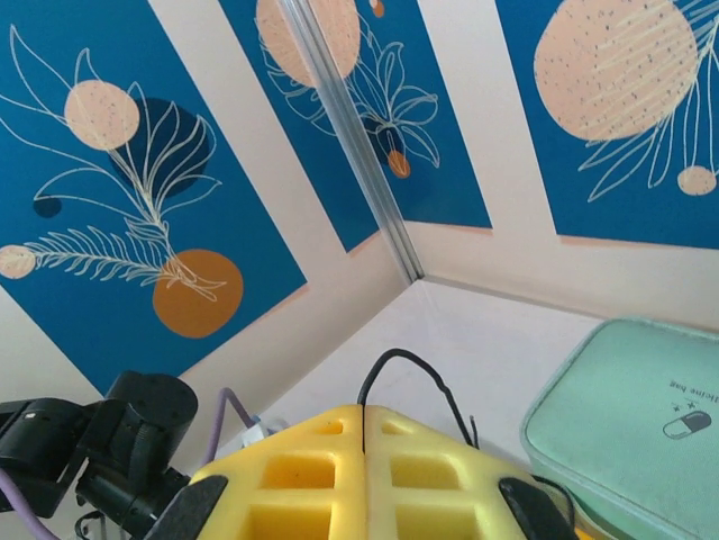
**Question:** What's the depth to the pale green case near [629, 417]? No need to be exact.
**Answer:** From where the picture was taken, the pale green case near [629, 417] is about 17 inches away.

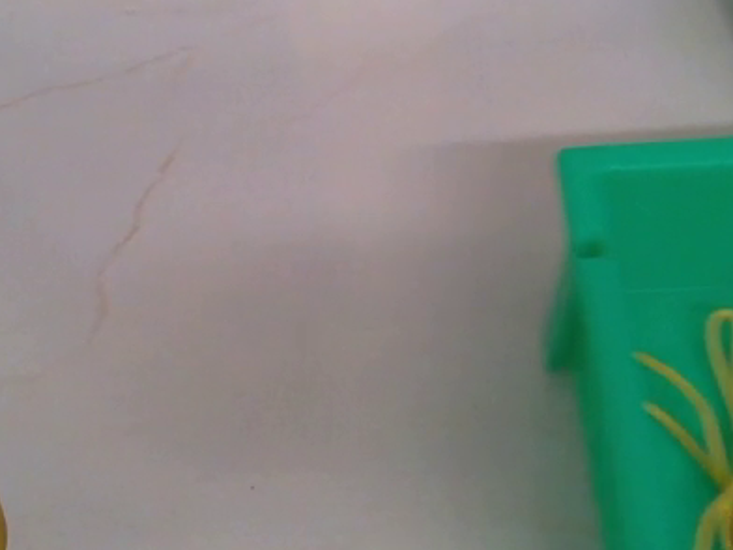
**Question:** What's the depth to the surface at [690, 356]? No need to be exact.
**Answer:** From where the picture was taken, the surface at [690, 356] is about 10 inches away.

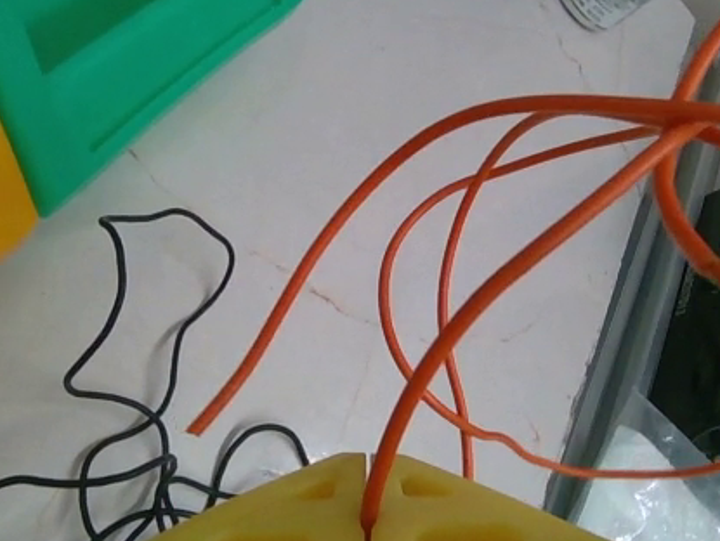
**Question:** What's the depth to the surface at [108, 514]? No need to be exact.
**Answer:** From where the picture was taken, the surface at [108, 514] is about 7 inches away.

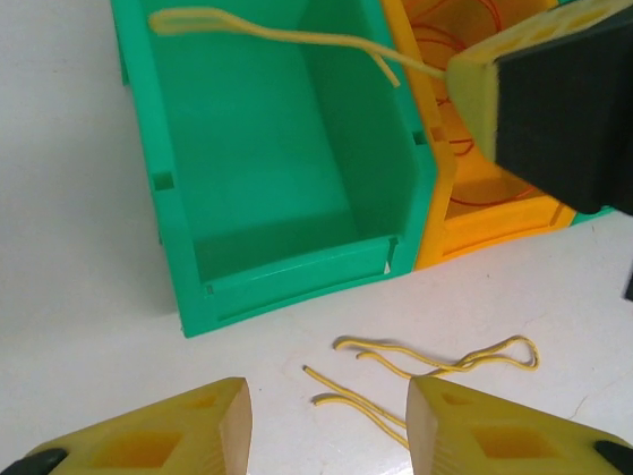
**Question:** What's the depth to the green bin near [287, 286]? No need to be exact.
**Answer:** From where the picture was taken, the green bin near [287, 286] is about 8 inches away.

